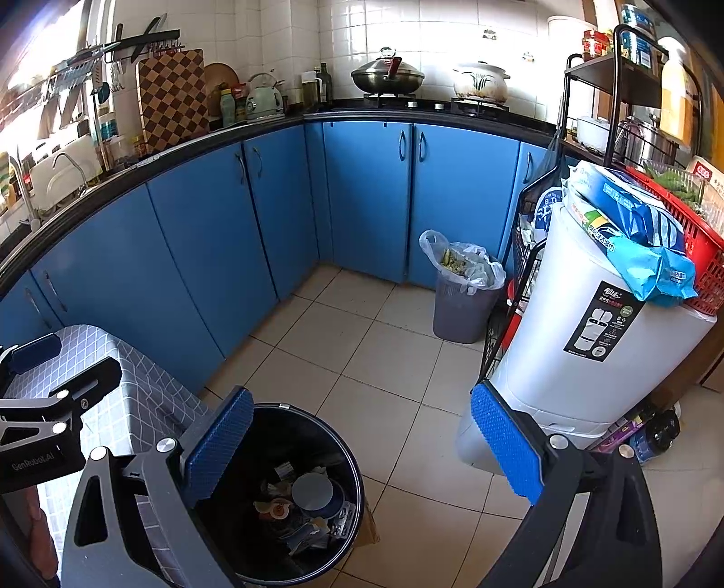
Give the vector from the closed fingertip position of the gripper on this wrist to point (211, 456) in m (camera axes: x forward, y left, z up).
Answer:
(-0.060, 0.049, -0.011)

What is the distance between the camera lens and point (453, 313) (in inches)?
37.47

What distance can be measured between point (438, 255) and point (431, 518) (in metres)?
0.823

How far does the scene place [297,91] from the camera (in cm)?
108.3

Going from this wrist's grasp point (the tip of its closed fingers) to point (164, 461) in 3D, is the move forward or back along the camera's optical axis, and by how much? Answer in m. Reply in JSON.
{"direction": "back", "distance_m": 0.074}

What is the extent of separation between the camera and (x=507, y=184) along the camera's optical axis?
79.5 centimetres

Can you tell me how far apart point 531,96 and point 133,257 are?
1.678m

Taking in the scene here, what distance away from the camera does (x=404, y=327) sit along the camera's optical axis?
1.113 m

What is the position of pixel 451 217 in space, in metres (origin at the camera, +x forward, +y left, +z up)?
(0.969, -0.337, 0.337)

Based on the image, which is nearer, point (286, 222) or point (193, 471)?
point (193, 471)

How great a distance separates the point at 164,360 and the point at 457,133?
3.877 feet

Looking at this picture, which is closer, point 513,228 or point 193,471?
point 193,471

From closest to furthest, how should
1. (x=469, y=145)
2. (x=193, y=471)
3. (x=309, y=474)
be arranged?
(x=193, y=471)
(x=309, y=474)
(x=469, y=145)

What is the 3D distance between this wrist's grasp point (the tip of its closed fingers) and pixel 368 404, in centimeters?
79.0

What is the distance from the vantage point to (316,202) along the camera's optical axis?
1.180 meters

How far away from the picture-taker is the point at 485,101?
0.785 m

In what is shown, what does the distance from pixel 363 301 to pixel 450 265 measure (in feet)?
1.482

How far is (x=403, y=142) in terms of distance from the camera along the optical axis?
836mm

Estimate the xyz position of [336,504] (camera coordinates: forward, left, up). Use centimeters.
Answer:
(36.7, 3.9, -31.7)

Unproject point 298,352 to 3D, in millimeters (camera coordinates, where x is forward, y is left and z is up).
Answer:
(1030, 239, -170)

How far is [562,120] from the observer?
1.704 feet

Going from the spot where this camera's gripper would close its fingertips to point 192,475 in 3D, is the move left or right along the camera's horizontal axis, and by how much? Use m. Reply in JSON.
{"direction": "left", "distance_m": 0.049}

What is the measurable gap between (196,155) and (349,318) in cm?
84.3

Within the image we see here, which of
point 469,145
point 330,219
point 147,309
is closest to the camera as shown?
point 147,309

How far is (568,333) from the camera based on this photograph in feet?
1.032

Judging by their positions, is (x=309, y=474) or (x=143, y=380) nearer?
(x=143, y=380)
